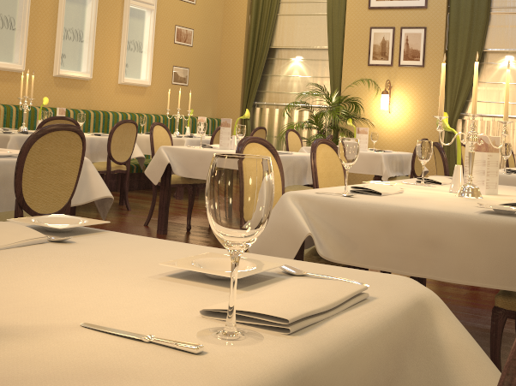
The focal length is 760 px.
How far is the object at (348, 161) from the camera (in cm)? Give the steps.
Edges: (348, 137), (348, 196)
Real size ≈ 24.0 cm
Size in pixels = 196 - 137 = 59 px
Depth = focal length × real size / size in pixels = 760 × 24.0 / 59 = 309.2 cm
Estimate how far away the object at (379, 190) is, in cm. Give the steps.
Edges: (349, 188), (403, 191)
Real size ≈ 22.9 cm
Size in pixels = √((403 - 349)² + (191 - 188)²) = 54 px
Depth = focal length × real size / size in pixels = 760 × 22.9 / 54 = 322.3 cm
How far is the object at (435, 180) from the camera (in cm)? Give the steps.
Edges: (415, 179), (452, 180)
Real size ≈ 19.9 cm
Size in pixels = √((452 - 415)² + (180 - 179)²) = 37 px
Depth = focal length × real size / size in pixels = 760 × 19.9 / 37 = 408.8 cm
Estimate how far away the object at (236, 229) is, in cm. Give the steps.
Edges: (239, 155), (239, 340)
Real size ≈ 23.5 cm
Size in pixels = 340 - 155 = 185 px
Depth = focal length × real size / size in pixels = 760 × 23.5 / 185 = 96.5 cm
